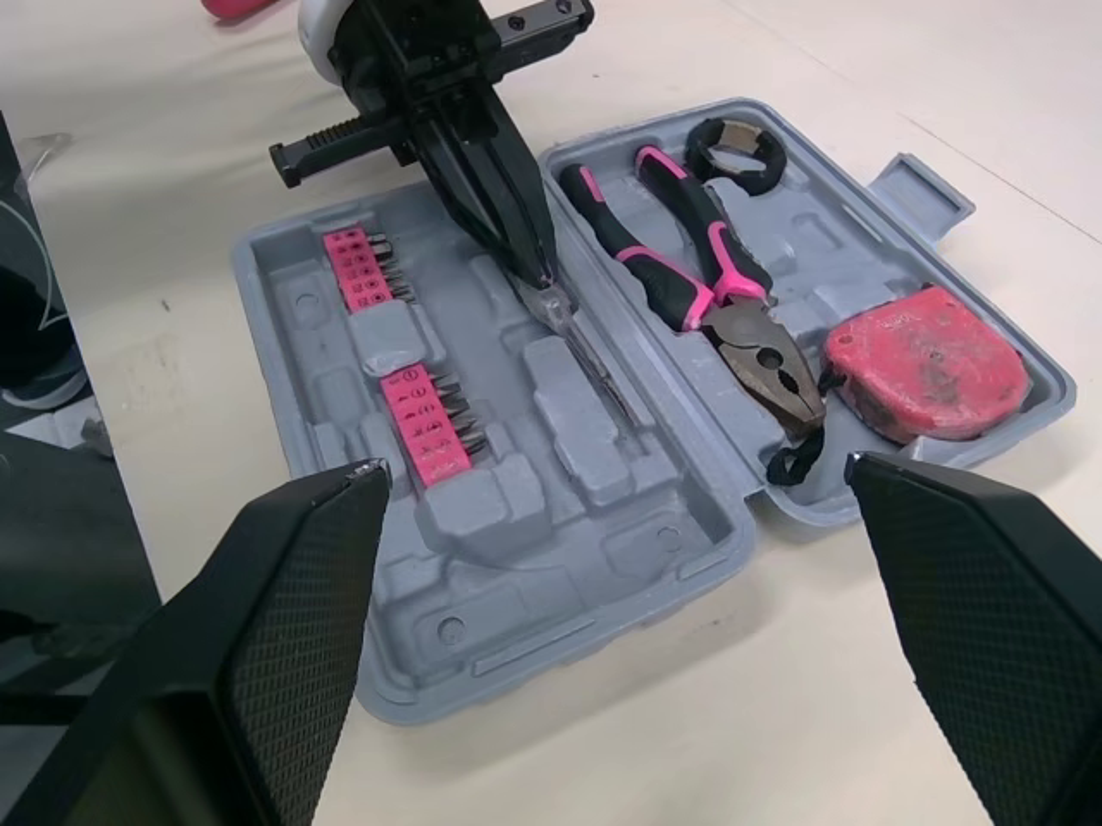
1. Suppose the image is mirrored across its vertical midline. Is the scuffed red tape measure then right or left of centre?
left
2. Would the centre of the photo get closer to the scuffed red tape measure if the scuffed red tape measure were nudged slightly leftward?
yes
